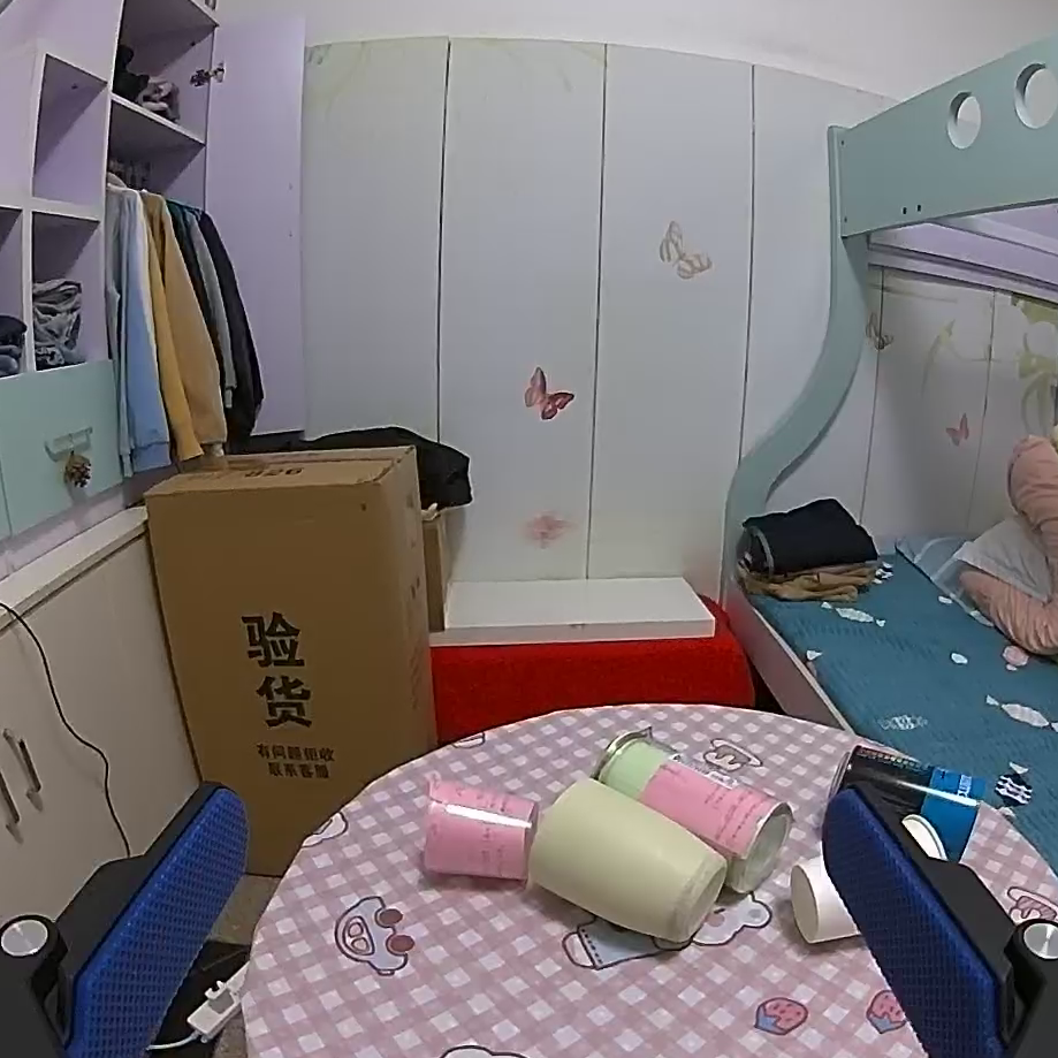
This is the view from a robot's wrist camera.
From this photo, how wide is the pink cup located at (479, 830)? (in centimeters) Just the number. 6.8
hey which is further back, the cardboard box located at (288, 560) or the pink cup located at (479, 830) cardboard box
